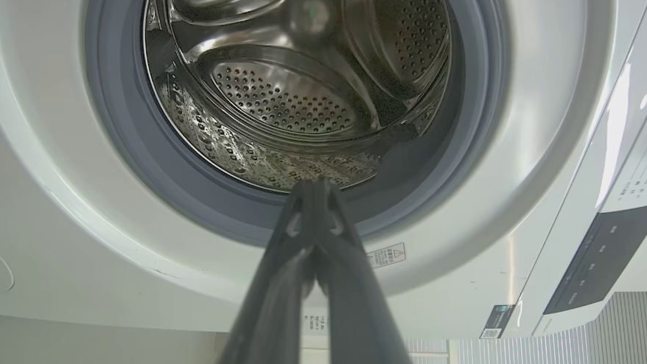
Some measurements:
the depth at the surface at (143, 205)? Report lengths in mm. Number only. 373
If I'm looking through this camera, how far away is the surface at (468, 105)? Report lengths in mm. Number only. 297
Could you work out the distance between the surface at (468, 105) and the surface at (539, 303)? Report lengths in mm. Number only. 264
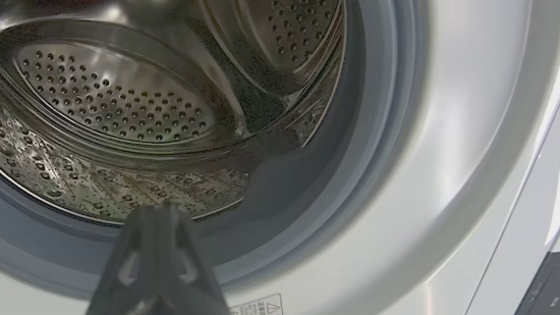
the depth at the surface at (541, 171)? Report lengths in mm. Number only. 345
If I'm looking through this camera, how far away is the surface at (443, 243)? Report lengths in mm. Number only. 368
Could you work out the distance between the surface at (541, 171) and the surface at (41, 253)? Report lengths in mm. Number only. 339
